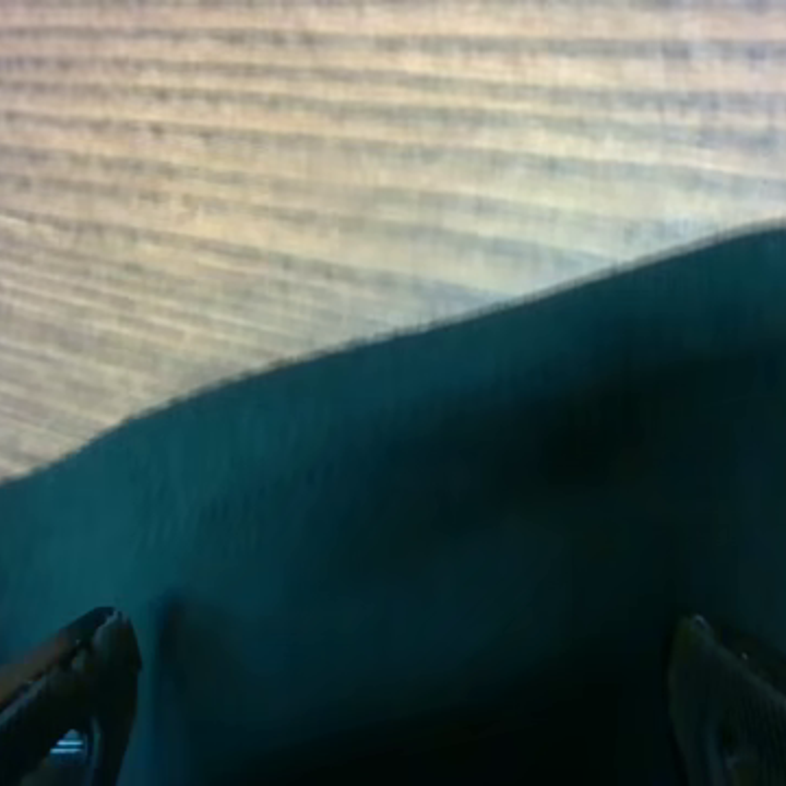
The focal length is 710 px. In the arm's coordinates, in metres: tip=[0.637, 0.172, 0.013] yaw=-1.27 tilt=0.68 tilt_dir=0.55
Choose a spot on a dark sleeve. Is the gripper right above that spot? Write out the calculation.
Dark sleeve: pixel (477, 481)
Spot straight below the gripper: (417, 639)
Offset right in the image ≈ 0.009 m
Offset up in the image ≈ 0.023 m
Image right, in the arm's axes = (cos(yaw), sin(yaw)) = (cos(-1.27), sin(-1.27)) = (0.296, -0.955)
Image up, in the arm's axes = (-sin(yaw), cos(yaw)) = (0.955, 0.296)
Move = offset right · image right + offset up · image up = 0.009 · (0.296, -0.955) + 0.023 · (0.955, 0.296) = (0.025, -0.002) m
Goal = tip + move = (0.637, 0.172) + (0.025, -0.002) = (0.662, 0.170) m
Distance to move = √(0.025² + (-0.002)²) = 0.025 m
Lined up (within 0.02 m)? 0.025 ≥ 0.02, so no
